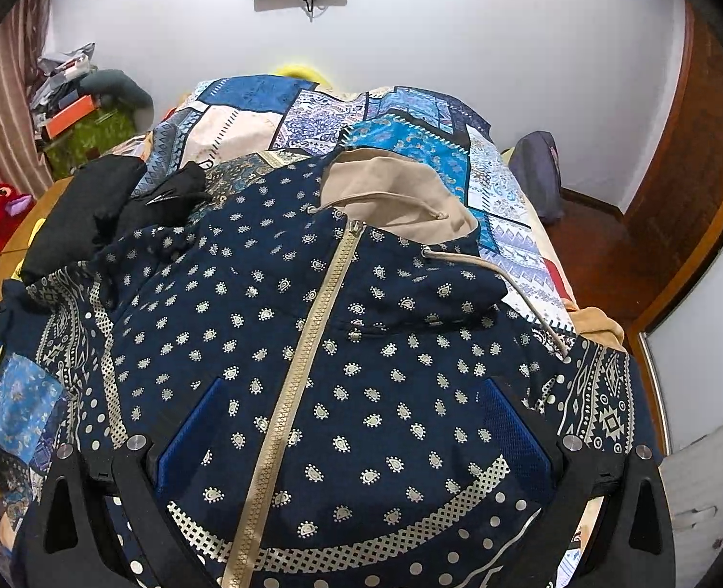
Prompt: How far does the camera sit from pixel 433,89? Reply in plain English.
Response: About 1.116 meters from the camera.

Prompt: What distance separates pixel 534,190 from the camera? Reply in plain English.
Response: Depth: 1.155 meters.

Prompt: I need to know: is pixel 465,454 nearer the camera than pixel 299,44 is? Return a boolean.
Response: true

